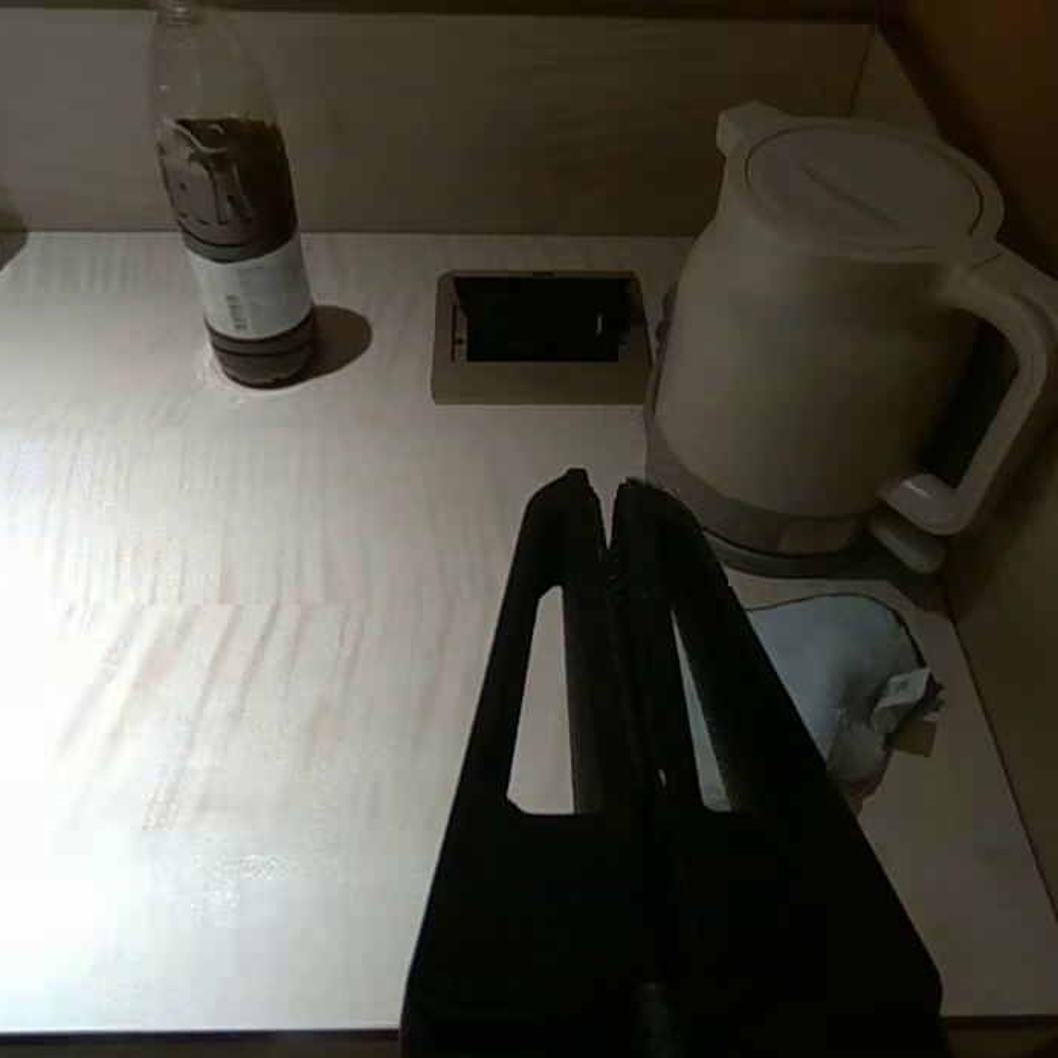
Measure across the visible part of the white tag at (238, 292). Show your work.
Actual span ≈ 5.7 cm
Opposite edges: (202, 298), (306, 282)
Span in the image = √((306 − 202)² + (298 − 282)²) = 105 px
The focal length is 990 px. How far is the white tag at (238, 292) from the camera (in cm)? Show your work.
Depth = focal length × actual span ÷ span in the image = 990 × 5.7 ÷ 105 = 53.7 cm
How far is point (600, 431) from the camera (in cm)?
58.0
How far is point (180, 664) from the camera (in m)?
0.473
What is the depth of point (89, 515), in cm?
52.8
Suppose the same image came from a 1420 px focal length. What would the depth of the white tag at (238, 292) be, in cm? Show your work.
Depth = focal length × actual span ÷ span in the image = 1420 × 5.7 ÷ 105 = 77.1 cm
